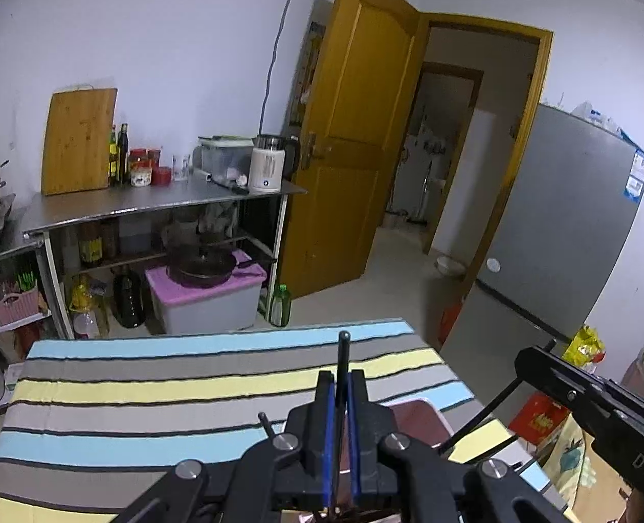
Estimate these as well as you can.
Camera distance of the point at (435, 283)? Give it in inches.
101.3 inches
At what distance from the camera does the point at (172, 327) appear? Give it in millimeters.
1215 millimeters
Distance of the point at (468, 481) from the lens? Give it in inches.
2.3 inches
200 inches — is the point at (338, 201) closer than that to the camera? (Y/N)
Y
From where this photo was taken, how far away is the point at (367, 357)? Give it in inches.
20.9 inches
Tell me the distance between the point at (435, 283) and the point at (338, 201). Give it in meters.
1.278 meters
